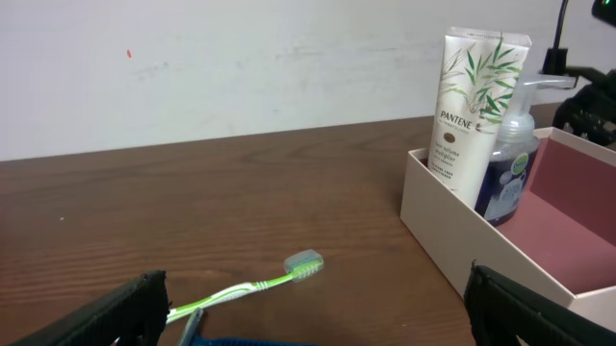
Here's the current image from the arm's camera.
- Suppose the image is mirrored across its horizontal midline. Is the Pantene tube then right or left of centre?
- Right
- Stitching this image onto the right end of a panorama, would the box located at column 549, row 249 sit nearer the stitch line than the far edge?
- No
